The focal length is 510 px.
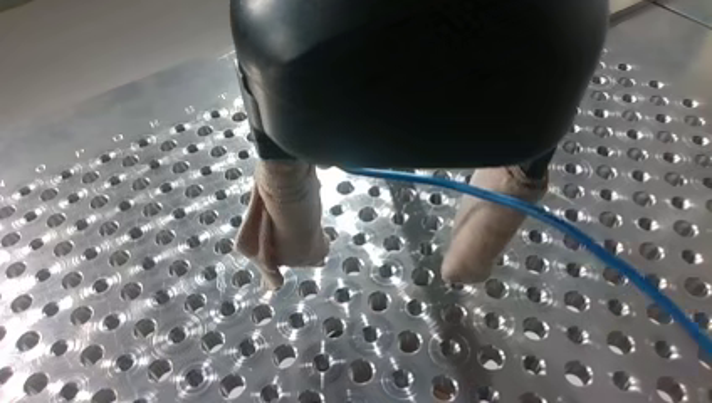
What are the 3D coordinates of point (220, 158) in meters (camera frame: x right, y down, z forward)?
(-0.071, -0.030, 0.257)

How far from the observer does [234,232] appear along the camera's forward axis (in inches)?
8.82

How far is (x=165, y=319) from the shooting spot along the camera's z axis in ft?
0.647

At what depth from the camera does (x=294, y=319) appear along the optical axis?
19.3cm

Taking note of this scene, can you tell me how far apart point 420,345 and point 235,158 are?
13.5cm

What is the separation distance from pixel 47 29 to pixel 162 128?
17.1cm

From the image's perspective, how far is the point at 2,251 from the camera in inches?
8.95

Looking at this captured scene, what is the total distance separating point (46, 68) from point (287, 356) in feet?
0.895

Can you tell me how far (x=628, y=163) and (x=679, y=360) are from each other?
9.5 cm

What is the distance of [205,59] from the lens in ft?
1.048

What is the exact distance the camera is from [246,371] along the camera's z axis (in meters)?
0.180

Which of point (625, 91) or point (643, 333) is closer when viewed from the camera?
point (643, 333)

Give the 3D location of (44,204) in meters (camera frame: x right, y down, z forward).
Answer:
(-0.152, -0.006, 0.245)

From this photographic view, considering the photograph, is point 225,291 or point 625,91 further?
point 625,91

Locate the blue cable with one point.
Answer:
(541,214)

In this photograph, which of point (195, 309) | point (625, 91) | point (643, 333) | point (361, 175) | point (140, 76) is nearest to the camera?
point (643, 333)

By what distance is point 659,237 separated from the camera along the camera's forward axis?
8.02 inches

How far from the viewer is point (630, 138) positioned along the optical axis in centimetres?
24.2
